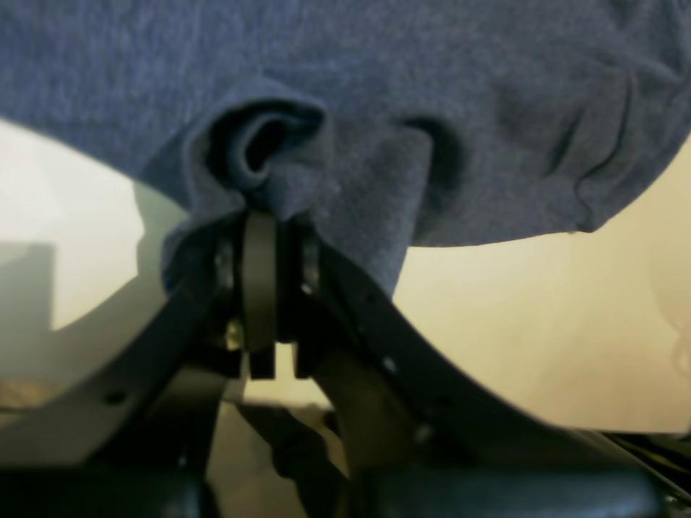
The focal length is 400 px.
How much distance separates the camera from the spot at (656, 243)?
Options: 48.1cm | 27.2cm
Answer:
27.2cm
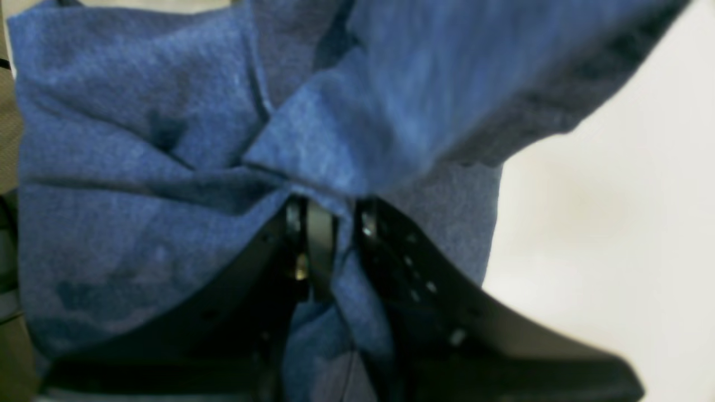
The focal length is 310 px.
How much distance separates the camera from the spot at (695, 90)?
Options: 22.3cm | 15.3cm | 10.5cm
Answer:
15.3cm
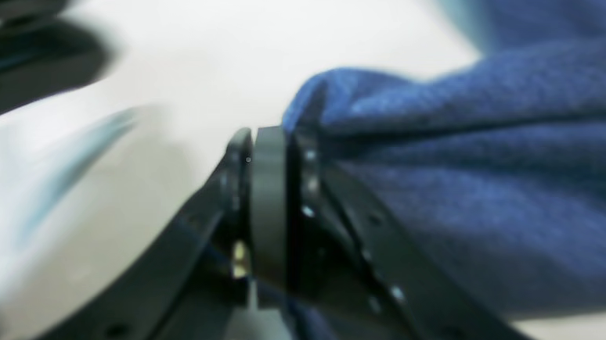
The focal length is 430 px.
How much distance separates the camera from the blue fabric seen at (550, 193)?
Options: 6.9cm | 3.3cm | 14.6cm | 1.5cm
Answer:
14.6cm
